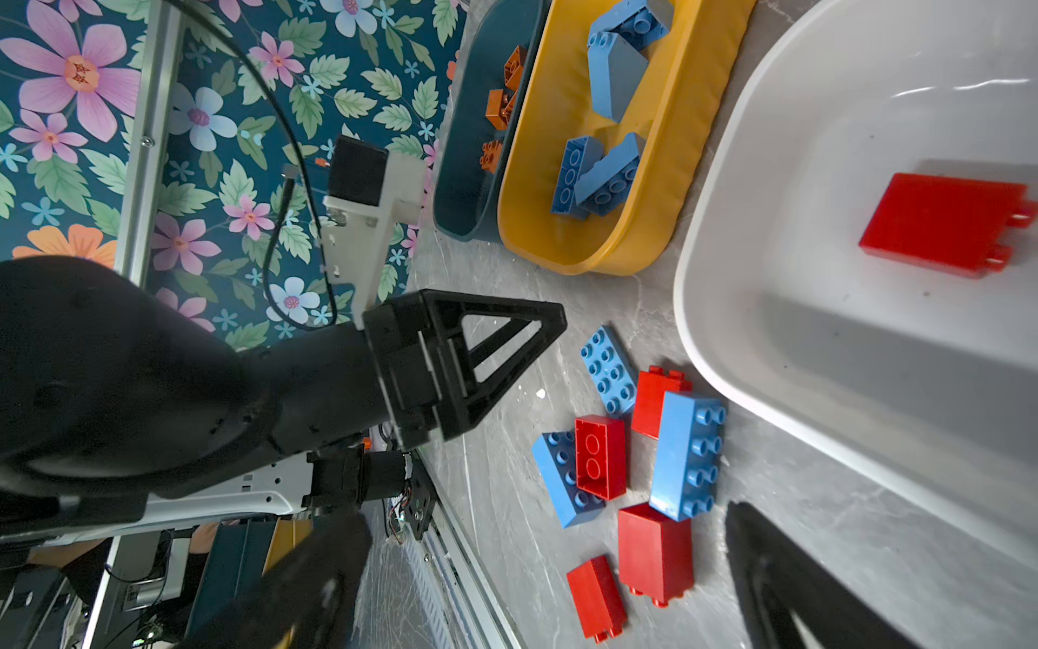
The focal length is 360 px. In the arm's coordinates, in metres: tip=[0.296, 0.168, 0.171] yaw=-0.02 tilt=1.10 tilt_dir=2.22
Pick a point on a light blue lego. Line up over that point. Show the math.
Light blue lego: at (693, 415)
Going straight down, the gripper lands at: (774, 485)
Gap right in the image ≈ -0.024 m
Gap up in the image ≈ 0.034 m
Image right, in the arm's axes = (cos(yaw), sin(yaw)) = (cos(-0.02), sin(-0.02)) = (1.000, -0.020)
Image up, in the arm's axes = (-sin(yaw), cos(yaw)) = (0.020, 1.000)
Move = gap right * image right + gap up * image up = -0.024 * (1.000, -0.020) + 0.034 * (0.020, 1.000) = (-0.023, 0.034) m
New position = tip + move = (0.296, 0.168) + (-0.023, 0.034) = (0.273, 0.202) m
Distance to move = sqrt((-0.023)^2 + 0.034^2) = 0.041 m
Lined up before the move (within 0.02 m)? 0.041 >= 0.02, so no
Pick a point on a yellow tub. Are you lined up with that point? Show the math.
Yellow tub: at (614, 244)
Going straight down, the gripper lands at: (774, 485)
Gap right in the image ≈ -0.042 m
Gap up in the image ≈ 0.126 m
Image right, in the arm's axes = (cos(yaw), sin(yaw)) = (cos(-0.02), sin(-0.02)) = (1.000, -0.020)
Image up, in the arm's axes = (-sin(yaw), cos(yaw)) = (0.020, 1.000)
Move = gap right * image right + gap up * image up = -0.042 * (1.000, -0.020) + 0.126 * (0.020, 1.000) = (-0.039, 0.127) m
New position = tip + move = (0.296, 0.168) + (-0.039, 0.127) = (0.257, 0.295) m
Distance to move = sqrt((-0.039)^2 + 0.127^2) = 0.133 m
Lined up (within 0.02 m)? 0.133 >= 0.02, so no
